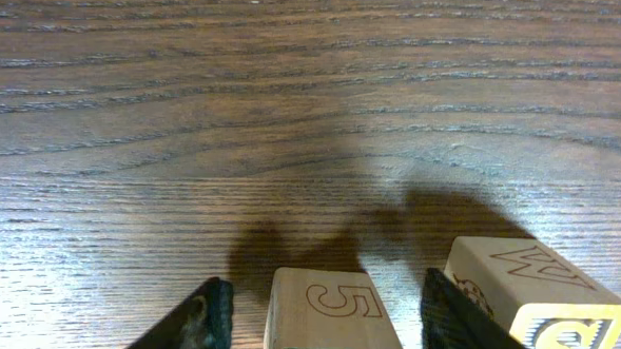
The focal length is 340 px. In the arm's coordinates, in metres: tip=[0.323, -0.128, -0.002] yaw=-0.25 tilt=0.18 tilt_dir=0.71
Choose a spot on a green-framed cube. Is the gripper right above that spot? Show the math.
Green-framed cube: pixel (330, 307)
Spot straight below the gripper: (311, 295)
Gap right in the image ~ 0.004 m
Gap up in the image ~ 0.005 m (measured parallel to the ground, though from here the point appears below the landing spot)
Image right, in the arm's axes = (cos(yaw), sin(yaw)) = (cos(-0.25), sin(-0.25)) = (0.969, -0.247)
Image up, in the arm's axes = (-sin(yaw), cos(yaw)) = (0.247, 0.969)
Move = gap right * image right + gap up * image up = 0.004 * (0.969, -0.247) + 0.005 * (0.247, 0.969) = (0.005, 0.004) m
Goal = tip + move = (0.323, -0.128) + (0.005, 0.004) = (0.328, -0.124) m
Length of the move = sqrt(0.005**2 + 0.004**2) = 0.006 m
Lined up (within 0.02 m)? 0.006 < 0.02, so yes
